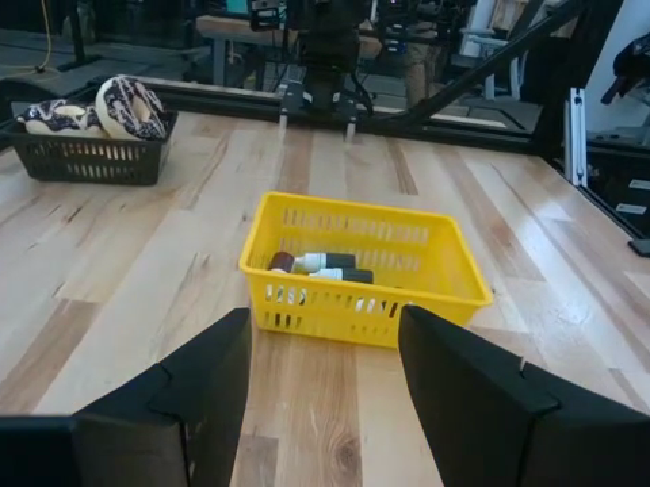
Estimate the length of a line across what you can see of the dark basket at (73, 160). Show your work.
True size ≈ 14.6 cm
Endpoints: (21, 160), (168, 148)
Apparent size = √((168 − 21)² + (160 − 148)²) = 147 px
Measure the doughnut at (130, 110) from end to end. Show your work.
True size ≈ 7.4 cm
Endpoints: (95, 108), (163, 108)
Apparent size = 163 − 95 = 68 px
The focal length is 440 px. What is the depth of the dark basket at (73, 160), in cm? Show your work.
Depth = focal length × true size / apparent size = 440 × 14.6 / 147 = 43.7 cm
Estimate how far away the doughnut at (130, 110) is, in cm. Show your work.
Depth = focal length × true size / apparent size = 440 × 7.4 / 68 = 47.9 cm
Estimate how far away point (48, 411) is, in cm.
23.5
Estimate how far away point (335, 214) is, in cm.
36.0
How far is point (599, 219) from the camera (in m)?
0.515
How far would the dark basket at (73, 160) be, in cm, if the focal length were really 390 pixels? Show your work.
Depth = focal length × true size / apparent size = 390 × 14.6 / 147 = 38.7 cm
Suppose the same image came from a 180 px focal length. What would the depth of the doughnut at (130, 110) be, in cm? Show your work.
Depth = focal length × true size / apparent size = 180 × 7.4 / 68 = 19.6 cm
